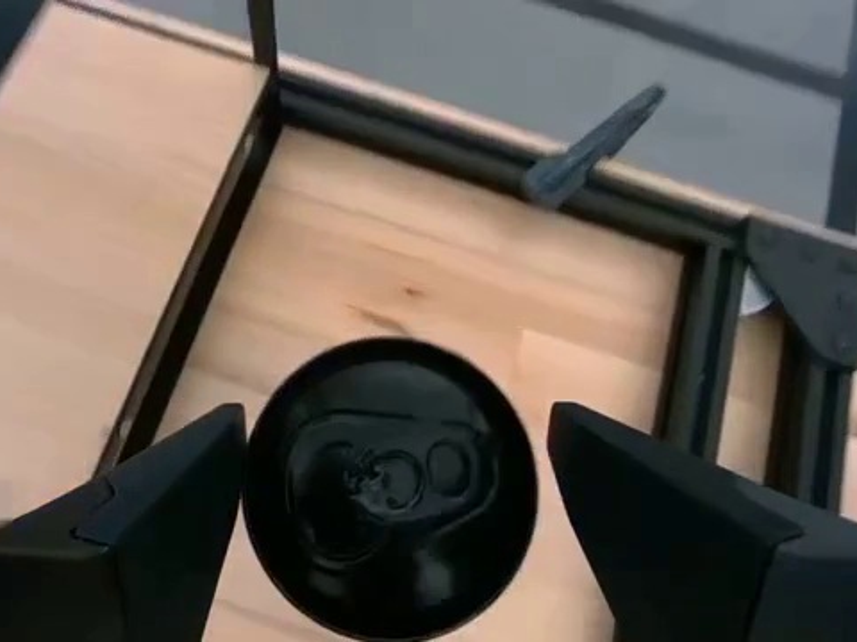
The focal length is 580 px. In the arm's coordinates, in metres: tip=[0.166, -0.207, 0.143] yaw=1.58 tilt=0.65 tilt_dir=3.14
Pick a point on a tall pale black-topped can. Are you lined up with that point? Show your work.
Tall pale black-topped can: pixel (382, 485)
Where the gripper would land, going straight down: (407, 422)
Gap right in the image ≈ -0.004 m
Gap up in the image ≈ -0.012 m
Image right, in the arm's axes = (cos(yaw), sin(yaw)) = (cos(1.58), sin(1.58)) = (-0.009, 1.000)
Image up, in the arm's axes = (-sin(yaw), cos(yaw)) = (-1.000, -0.009)
Move = gap right × image right + gap up × image up = -0.004 × (-0.009, 1.000) + (-0.012) × (-1.000, -0.009) = (0.012, -0.004) m
Target = tip + move = (0.166, -0.207) + (0.012, -0.004) = (0.178, -0.211) m
Length of the move = √(0.012² + (-0.004)²) = 0.013 m
Lined up (within 0.02 m)? 0.013 < 0.02, so yes
